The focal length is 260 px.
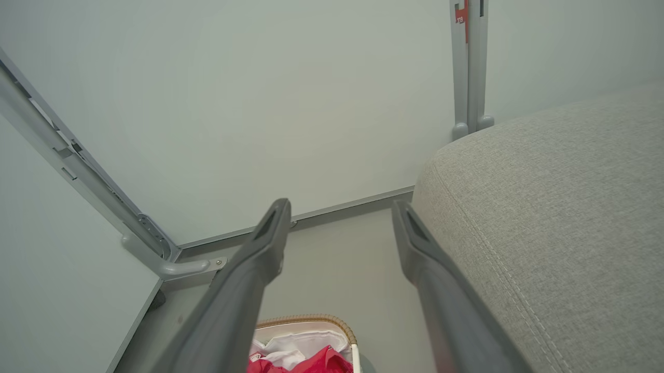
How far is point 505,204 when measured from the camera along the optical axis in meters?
0.271

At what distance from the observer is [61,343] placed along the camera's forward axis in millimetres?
482

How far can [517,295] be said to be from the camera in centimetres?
21.3

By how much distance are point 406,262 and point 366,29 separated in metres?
0.586

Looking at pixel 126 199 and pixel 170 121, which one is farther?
pixel 126 199

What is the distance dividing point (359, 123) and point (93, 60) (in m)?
0.629

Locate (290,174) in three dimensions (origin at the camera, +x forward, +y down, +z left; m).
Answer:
(0.737, -0.032, 0.120)

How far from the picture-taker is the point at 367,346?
52.0 centimetres

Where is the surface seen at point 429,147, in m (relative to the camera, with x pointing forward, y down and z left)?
(0.701, -0.105, -0.271)

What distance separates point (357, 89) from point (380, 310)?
517 mm

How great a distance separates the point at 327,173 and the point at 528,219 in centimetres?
54.0

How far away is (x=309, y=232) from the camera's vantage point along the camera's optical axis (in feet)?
2.794

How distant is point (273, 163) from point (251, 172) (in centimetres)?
7.2

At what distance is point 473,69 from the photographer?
0.593 m

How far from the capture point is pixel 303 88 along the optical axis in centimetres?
60.7

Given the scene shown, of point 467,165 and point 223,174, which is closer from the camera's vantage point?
point 467,165

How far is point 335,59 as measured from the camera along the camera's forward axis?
574mm

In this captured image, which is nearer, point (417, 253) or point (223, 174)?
point (417, 253)

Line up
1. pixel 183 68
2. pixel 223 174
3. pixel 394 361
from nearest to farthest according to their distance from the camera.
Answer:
1. pixel 394 361
2. pixel 183 68
3. pixel 223 174

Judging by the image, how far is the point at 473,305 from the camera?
2.55 inches

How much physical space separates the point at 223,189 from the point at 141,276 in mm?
331

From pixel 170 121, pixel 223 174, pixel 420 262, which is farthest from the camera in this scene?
pixel 223 174

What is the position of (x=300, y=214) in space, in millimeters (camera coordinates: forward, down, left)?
(817, 93, 101)
